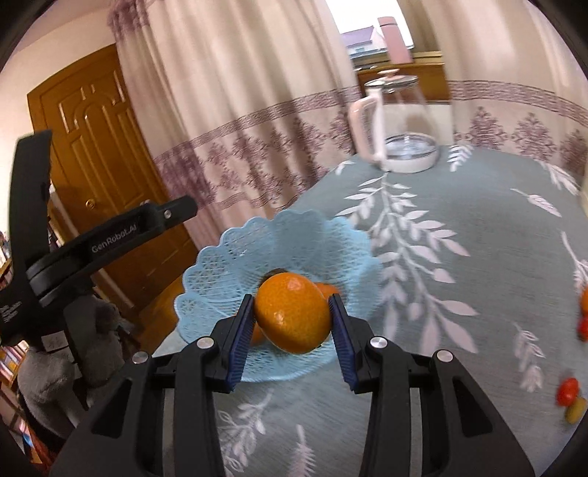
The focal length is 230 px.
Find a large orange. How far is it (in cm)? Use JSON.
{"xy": [290, 308], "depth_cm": 10.3}
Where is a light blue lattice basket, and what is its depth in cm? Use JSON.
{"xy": [311, 246], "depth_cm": 28.9}
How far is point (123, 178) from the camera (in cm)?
127.1
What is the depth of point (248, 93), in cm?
67.7
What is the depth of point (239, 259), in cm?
29.7
